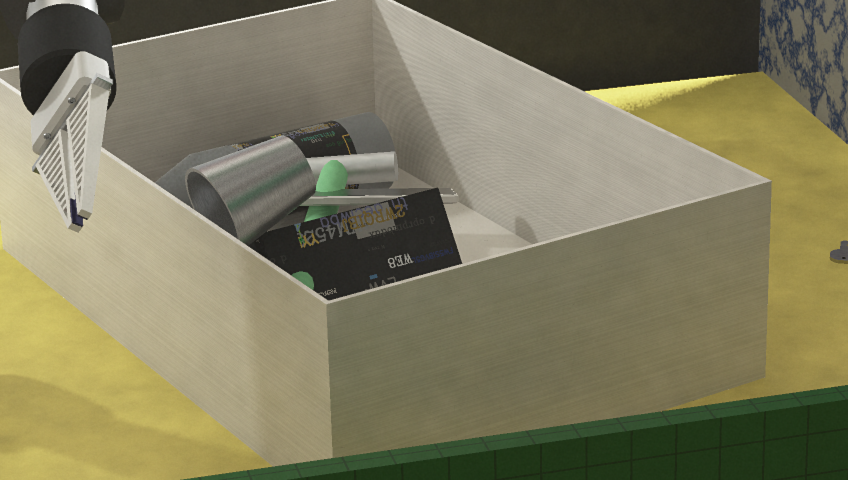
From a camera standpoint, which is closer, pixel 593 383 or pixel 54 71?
pixel 54 71

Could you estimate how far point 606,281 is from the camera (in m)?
1.926

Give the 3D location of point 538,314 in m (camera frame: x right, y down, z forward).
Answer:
(0.085, 0.055, 1.900)

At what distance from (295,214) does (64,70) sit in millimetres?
618

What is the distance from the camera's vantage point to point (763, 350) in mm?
2040

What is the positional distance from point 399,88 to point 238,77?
158mm

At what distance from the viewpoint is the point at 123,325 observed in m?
2.123

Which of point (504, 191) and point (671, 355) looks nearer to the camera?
point (671, 355)

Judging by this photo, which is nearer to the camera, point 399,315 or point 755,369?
point 399,315

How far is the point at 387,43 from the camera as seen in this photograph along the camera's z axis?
2.445 meters

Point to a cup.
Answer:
(251, 187)

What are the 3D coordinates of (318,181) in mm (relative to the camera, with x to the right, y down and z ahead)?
(-93, -52, 2260)

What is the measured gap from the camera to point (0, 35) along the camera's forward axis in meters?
2.541

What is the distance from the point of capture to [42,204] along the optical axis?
2218 mm

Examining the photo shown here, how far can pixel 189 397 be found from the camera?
2038mm

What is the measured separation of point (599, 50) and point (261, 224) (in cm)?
78.9

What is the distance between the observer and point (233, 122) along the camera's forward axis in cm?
241.3

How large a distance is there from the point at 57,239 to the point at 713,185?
57.3cm
